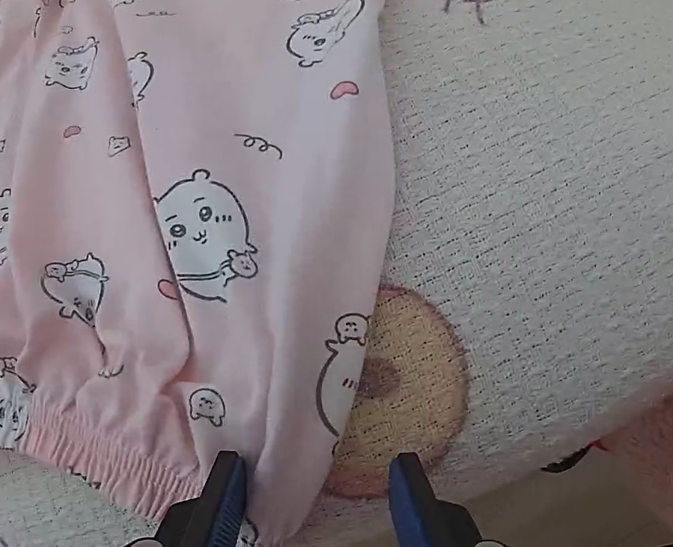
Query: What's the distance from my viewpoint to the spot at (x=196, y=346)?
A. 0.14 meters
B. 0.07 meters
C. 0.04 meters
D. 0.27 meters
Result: A
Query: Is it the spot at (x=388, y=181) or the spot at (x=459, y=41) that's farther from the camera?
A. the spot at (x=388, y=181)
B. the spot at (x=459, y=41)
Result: B
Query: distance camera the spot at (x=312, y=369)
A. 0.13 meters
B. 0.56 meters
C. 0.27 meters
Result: A
